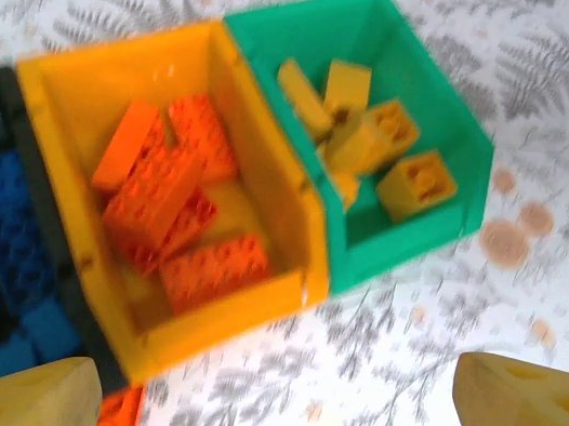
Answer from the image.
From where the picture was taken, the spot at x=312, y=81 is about 14 inches away.
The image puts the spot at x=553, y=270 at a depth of 13 inches.
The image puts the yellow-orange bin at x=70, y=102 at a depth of 10 inches.
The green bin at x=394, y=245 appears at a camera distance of 10 inches.
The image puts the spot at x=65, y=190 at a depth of 8 inches.
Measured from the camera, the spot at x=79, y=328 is 7 inches away.
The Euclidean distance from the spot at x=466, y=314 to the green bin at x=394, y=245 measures 3 inches.
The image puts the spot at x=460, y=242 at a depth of 13 inches.
